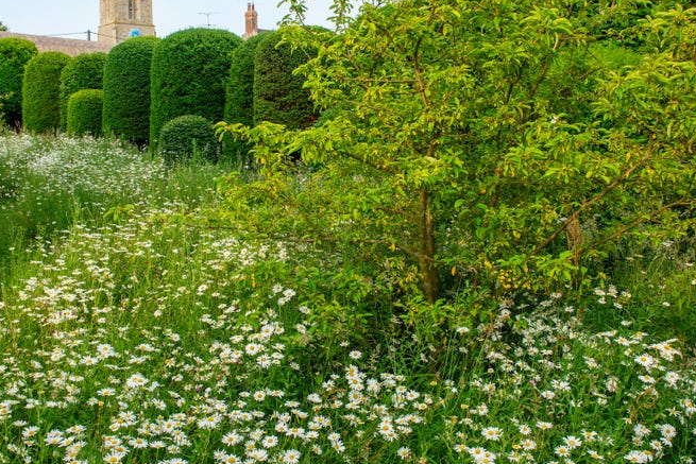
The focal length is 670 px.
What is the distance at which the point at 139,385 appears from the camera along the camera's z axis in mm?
2911

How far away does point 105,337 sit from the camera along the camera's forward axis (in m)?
3.82

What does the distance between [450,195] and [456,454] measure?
159 cm

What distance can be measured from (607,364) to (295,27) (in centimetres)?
245

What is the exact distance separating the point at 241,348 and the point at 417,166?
1397mm

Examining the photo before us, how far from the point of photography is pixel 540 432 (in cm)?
284

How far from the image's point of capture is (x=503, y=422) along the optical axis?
3.01 m

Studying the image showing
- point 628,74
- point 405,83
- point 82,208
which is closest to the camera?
point 628,74

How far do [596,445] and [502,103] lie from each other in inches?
72.1

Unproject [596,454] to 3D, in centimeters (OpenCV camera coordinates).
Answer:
(89, 80, 246)

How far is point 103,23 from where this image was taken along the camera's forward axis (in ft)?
177

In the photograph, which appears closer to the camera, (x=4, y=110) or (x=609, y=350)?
(x=609, y=350)

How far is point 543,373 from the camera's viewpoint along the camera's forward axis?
3521 mm

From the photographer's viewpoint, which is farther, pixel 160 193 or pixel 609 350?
pixel 160 193

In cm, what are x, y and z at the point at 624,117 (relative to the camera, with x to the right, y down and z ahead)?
(144, -60, 361)

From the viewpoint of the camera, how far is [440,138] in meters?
3.83

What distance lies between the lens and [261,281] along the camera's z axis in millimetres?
4251

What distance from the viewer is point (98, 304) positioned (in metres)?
4.63

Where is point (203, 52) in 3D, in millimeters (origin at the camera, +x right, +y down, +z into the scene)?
(-2764, -3430, 12671)

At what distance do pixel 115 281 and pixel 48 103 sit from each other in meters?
16.9

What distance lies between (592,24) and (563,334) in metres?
1.78

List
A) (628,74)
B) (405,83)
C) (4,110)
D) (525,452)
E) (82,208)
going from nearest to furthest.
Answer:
(525,452) → (628,74) → (405,83) → (82,208) → (4,110)

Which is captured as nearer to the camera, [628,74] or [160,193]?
[628,74]
